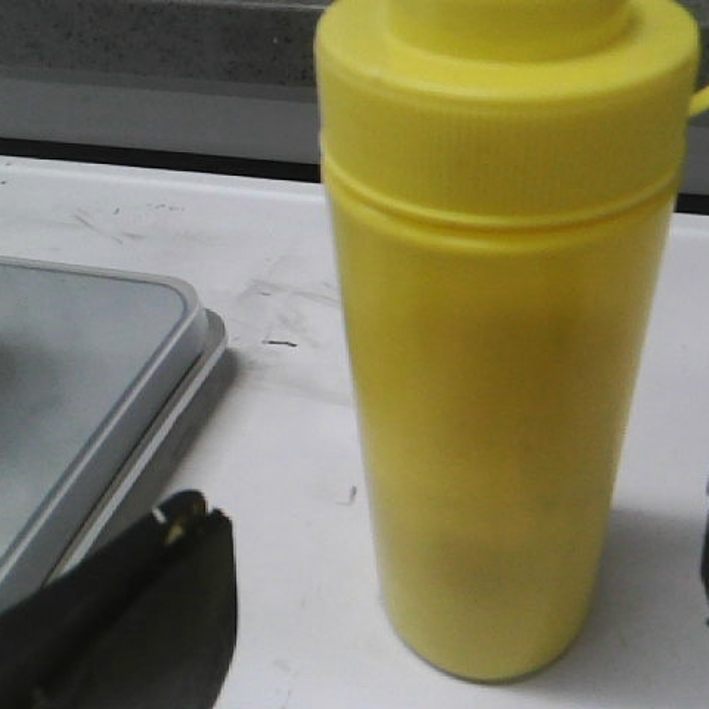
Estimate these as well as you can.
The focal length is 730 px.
Prompt: What about the scale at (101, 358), within 0.3 m of the jaw tips?
[a] No [b] Yes
Response: b

